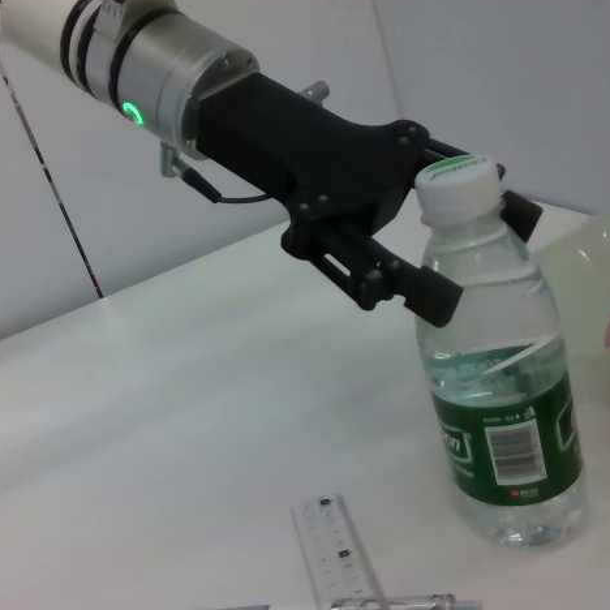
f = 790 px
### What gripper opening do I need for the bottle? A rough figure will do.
59 mm

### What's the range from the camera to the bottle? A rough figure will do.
328 mm

